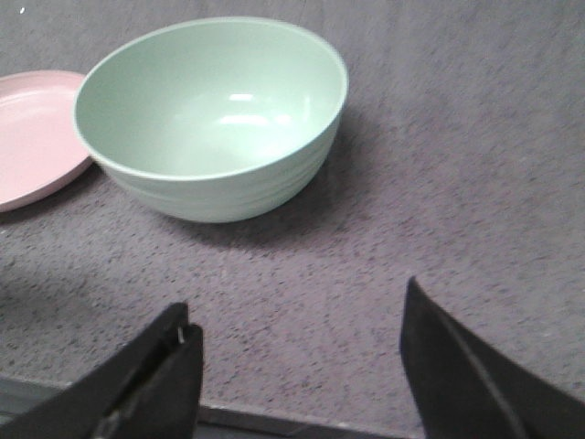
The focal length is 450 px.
what's the in-plane offset to the bowl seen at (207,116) from the tool tip's line
Use cm.
8.2 cm left and 0.3 cm up to line up with the bowl.
If the hand keeps moving straight where it points, how far until the fingertips are level with the bowl? Use cm.
Around 32.8 cm forward.
Left or right: which way must the jaws travel to line up with the plate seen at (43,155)?
Left!
